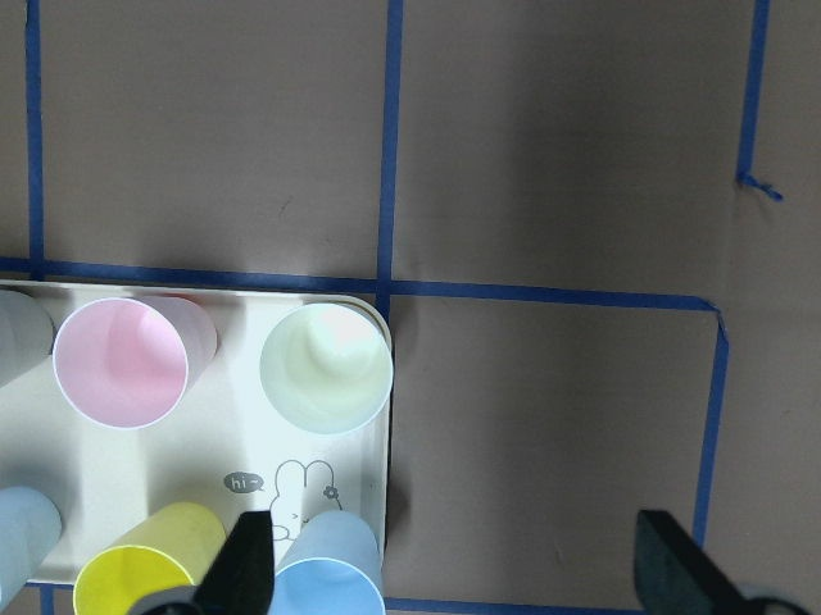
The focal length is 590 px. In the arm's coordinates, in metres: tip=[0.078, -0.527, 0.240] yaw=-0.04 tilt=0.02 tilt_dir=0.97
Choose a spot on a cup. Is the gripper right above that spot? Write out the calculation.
Cup: at (130, 355)
Where the gripper would land: (430, 355)
Offset right in the picture ≈ -0.201 m
Offset up in the picture ≈ 0.010 m
Picture right, in the arm's axes = (cos(yaw), sin(yaw)) = (cos(-0.04), sin(-0.04)) = (0.999, -0.040)
Picture up, in the arm's axes = (-sin(yaw), cos(yaw)) = (0.040, 0.999)
Move = offset right × picture right + offset up × picture up = -0.201 × (0.999, -0.040) + 0.010 × (0.040, 0.999) = (-0.200, 0.018) m
New position = tip + move = (0.078, -0.527) + (-0.200, 0.018) = (-0.122, -0.509) m
Length of the move = √((-0.200)² + 0.018²) = 0.201 m
Lined up (within 0.02 m)? 0.201 ≥ 0.02, so no
